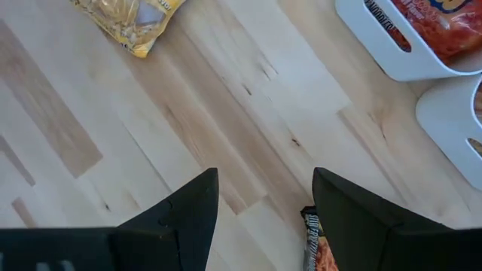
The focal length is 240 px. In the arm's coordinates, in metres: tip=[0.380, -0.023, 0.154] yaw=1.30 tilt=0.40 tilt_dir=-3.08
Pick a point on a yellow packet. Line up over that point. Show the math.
Yellow packet: at (129, 19)
Spot straight below the gripper: (273, 155)
Error right in the image ≈ -0.145 m
Error up in the image ≈ 0.140 m
Image right, in the arm's axes = (cos(yaw), sin(yaw)) = (cos(1.30), sin(1.30)) = (0.267, 0.964)
Image up, in the arm's axes = (-sin(yaw), cos(yaw)) = (-0.964, 0.267)
Move = error right * image right + error up * image up = -0.145 * (0.267, 0.964) + 0.140 * (-0.964, 0.267) = (-0.174, -0.102) m
Target = tip + move = (0.380, -0.023) + (-0.174, -0.102) = (0.206, -0.125) m
Length of the move = sqrt((-0.174)^2 + (-0.102)^2) = 0.202 m
Lined up to begin with (within 0.02 m)? 0.202 >= 0.02, so no
